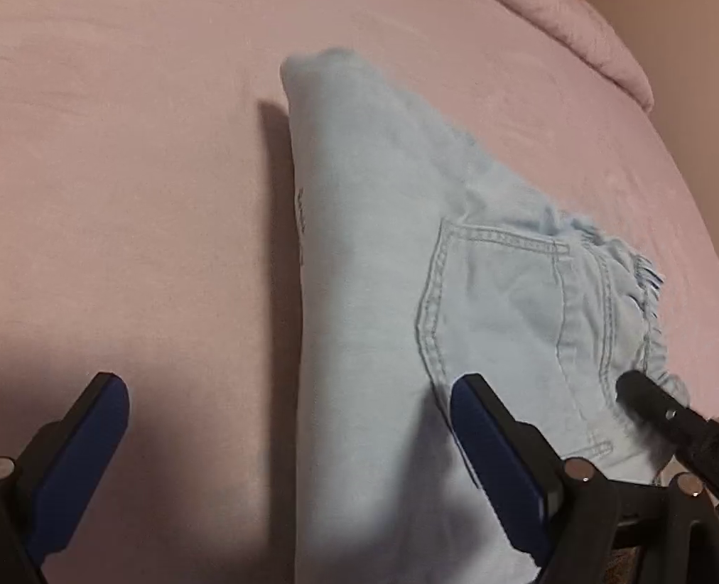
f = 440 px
Question: Given point (111, 38) and point (407, 388), return the one closer to the camera.
Answer: Point (407, 388).

Question: how far away is point (206, 223) from the camera in this shot
Report lengths in inches.
Answer: 6.6 inches.

Question: Does point (387, 467) or point (109, 143) sit farther from the camera?
Answer: Point (109, 143).

Question: Find the distance between point (418, 442) and the camera. Report lengths in inches.
Answer: 5.0 inches.

Question: So how far away from us is point (261, 488) in this picture (inches)?
Answer: 5.5 inches.

Question: distance from point (387, 467) to point (407, 388) (inches)?
Answer: 1.0 inches.

